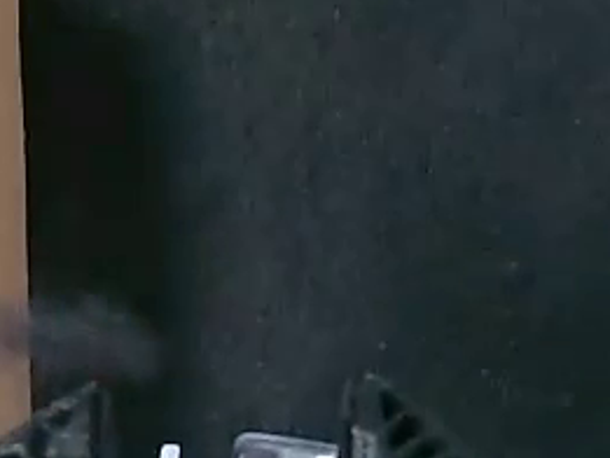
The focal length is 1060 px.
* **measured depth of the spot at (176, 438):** 7.6 inches
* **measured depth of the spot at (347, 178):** 8.0 inches
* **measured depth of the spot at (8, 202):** 7.4 inches
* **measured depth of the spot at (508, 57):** 8.1 inches
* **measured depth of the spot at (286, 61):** 8.1 inches
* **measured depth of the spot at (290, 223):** 7.9 inches
